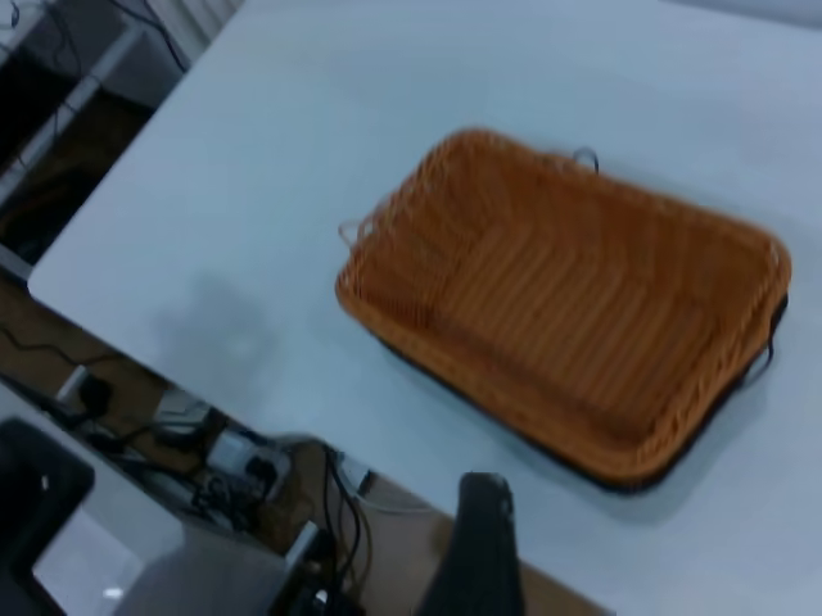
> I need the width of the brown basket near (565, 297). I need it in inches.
Somewhere near 7.8 in.
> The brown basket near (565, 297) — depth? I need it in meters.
Somewhere near 0.651 m.
